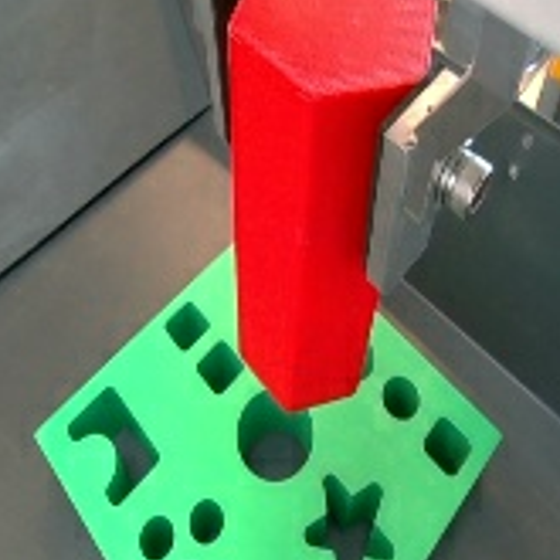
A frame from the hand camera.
Q1. Could you estimate how far pixel x=106, y=375 is from the camera, in centimetres?
A1. 38.2 centimeters

Q2. Distance, pixel x=106, y=375 to pixel x=432, y=134, in centimetres?
A2. 32.6 centimeters

Q3. Is it the case that the peg at pixel x=310, y=201 is closer to the camera than pixel x=524, y=347? (yes/no)
A3. yes

Q4. Is it pixel x=531, y=269 or pixel x=324, y=368 that's farther from the camera?
A4. pixel x=531, y=269

Q5. Distance, pixel x=259, y=286 to the peg at pixel x=310, y=201, in centimetres?
A5. 3.6 centimeters

Q6. What's the straight distance from pixel x=524, y=347 over to pixel x=531, y=269, in centimetres?
A6. 5.6 centimeters

Q7. For this image, determine the depth of pixel x=432, y=134. Report lengths in centimetres.
A7. 10.5 centimeters

